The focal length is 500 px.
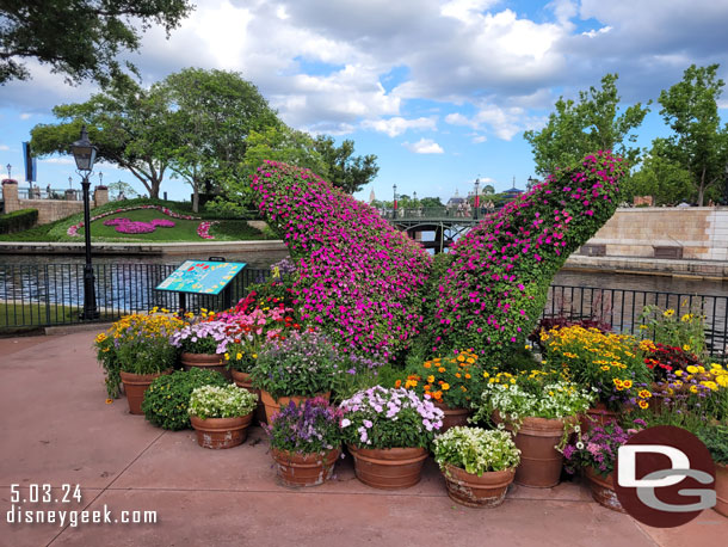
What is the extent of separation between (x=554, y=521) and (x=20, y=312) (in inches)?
467

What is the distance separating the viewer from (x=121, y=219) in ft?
136

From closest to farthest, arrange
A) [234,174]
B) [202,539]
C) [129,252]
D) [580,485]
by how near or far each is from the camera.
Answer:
[202,539] < [580,485] < [129,252] < [234,174]

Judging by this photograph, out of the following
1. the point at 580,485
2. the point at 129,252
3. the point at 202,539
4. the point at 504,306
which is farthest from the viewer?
the point at 129,252

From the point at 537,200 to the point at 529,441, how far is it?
2.25 m

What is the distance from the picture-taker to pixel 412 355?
17.0 ft

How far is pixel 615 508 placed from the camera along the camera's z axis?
11.1 feet

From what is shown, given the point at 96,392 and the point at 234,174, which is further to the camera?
the point at 234,174

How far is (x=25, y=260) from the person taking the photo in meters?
30.1

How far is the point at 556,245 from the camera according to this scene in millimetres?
4586

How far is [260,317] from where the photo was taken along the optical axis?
218 inches

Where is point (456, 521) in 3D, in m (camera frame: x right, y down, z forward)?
(0.60, 1.61, 3.23)

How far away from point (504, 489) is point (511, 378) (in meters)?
0.95

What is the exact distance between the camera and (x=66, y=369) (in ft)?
22.4

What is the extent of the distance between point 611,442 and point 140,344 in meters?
4.49

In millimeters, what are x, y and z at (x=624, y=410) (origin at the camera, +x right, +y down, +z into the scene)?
(2100, 1101, 3996)

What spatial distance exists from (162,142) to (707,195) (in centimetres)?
5356

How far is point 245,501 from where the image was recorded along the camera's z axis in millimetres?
3453

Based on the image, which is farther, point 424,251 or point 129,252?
point 129,252

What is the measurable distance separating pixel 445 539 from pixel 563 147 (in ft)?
139

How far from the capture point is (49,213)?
45969 millimetres

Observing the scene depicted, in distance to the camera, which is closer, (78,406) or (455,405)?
(455,405)

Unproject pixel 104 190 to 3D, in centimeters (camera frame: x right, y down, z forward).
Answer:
(-2601, -831, 4972)
